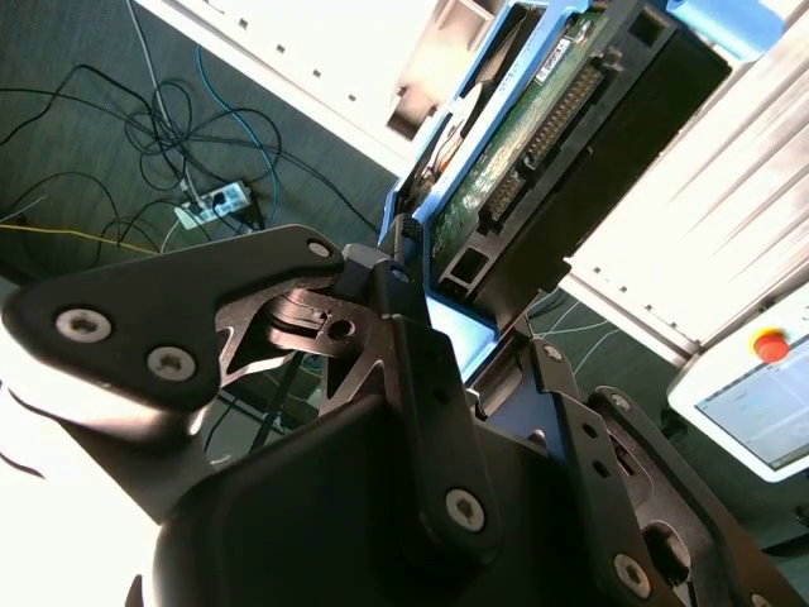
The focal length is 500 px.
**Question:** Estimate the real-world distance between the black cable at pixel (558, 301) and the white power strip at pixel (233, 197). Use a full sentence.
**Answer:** From the black cable at pixel (558, 301) to the white power strip at pixel (233, 197) it is 40.2in.

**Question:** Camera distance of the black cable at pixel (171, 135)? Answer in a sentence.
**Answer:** The distance between the camera and the black cable at pixel (171, 135) comes out to 54.7in.

